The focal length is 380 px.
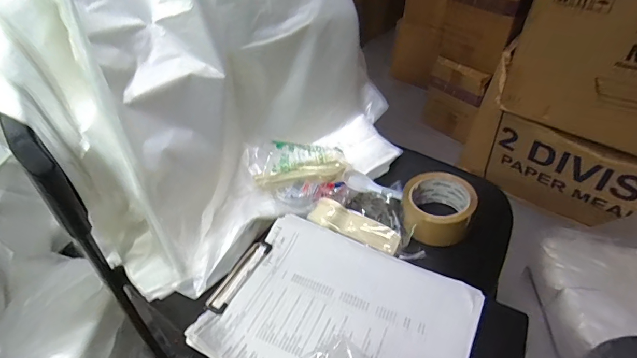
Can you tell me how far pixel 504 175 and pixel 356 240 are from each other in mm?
817

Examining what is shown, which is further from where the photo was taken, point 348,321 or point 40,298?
point 40,298

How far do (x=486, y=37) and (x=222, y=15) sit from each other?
0.99m

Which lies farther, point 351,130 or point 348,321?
point 351,130

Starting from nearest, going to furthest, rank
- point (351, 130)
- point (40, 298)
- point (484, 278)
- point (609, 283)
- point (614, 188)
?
1. point (40, 298)
2. point (484, 278)
3. point (351, 130)
4. point (609, 283)
5. point (614, 188)

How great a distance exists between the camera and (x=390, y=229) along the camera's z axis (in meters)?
0.55

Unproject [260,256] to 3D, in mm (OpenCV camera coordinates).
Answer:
(-78, 105, 514)

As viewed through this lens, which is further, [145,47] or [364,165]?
[364,165]

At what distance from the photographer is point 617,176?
902 millimetres

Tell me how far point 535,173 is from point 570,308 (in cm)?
38.5

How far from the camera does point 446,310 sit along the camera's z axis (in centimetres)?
44.8

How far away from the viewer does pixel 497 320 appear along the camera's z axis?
1.518 feet

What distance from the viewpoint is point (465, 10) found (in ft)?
3.76

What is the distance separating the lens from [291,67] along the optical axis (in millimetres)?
642

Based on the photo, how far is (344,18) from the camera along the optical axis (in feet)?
2.06

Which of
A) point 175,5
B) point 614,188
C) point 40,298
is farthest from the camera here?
point 614,188

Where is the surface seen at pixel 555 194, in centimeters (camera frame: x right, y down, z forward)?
(69.9, 4.5, 112.5)

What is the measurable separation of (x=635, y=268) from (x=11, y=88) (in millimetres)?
1134

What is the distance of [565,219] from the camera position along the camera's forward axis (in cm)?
117.0

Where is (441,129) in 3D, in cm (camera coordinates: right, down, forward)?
(49.6, -19.9, 153.6)

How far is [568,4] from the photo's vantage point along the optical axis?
0.74 meters

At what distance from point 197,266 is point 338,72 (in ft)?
1.34

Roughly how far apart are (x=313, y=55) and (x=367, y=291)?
39.9 centimetres
